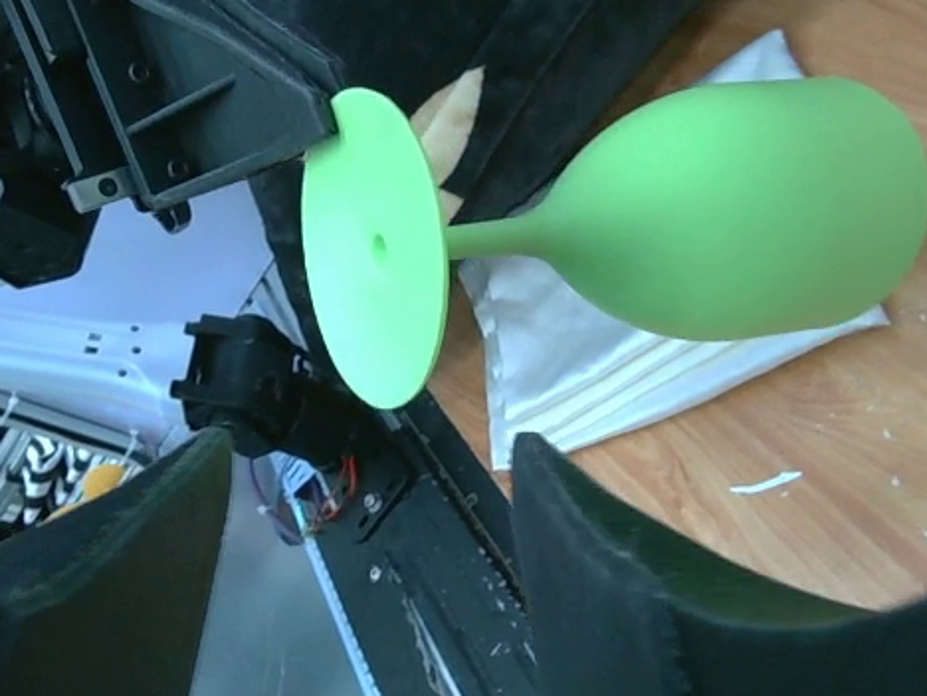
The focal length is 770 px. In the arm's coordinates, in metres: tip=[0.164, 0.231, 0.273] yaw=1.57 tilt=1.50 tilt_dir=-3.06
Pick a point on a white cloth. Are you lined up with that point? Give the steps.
White cloth: at (577, 377)
Where the gripper would land, going straight down: (877, 660)
Gap right in the picture ≈ -0.101 m
Gap up in the picture ≈ 0.165 m
Picture right, in the arm's axes = (cos(yaw), sin(yaw)) = (cos(1.57), sin(1.57)) = (0.001, 1.000)
Picture up, in the arm's axes = (-sin(yaw), cos(yaw)) = (-1.000, 0.001)
Move = gap right × picture right + gap up × picture up = -0.101 × (0.001, 1.000) + 0.165 × (-1.000, 0.001) = (-0.165, -0.101) m
Target = tip + move = (0.164, 0.231) + (-0.165, -0.101) = (-0.001, 0.130) m
Distance to move = √((-0.165)² + (-0.101)²) = 0.193 m
Lined up (within 0.02 m)? 0.193 ≥ 0.02, so no
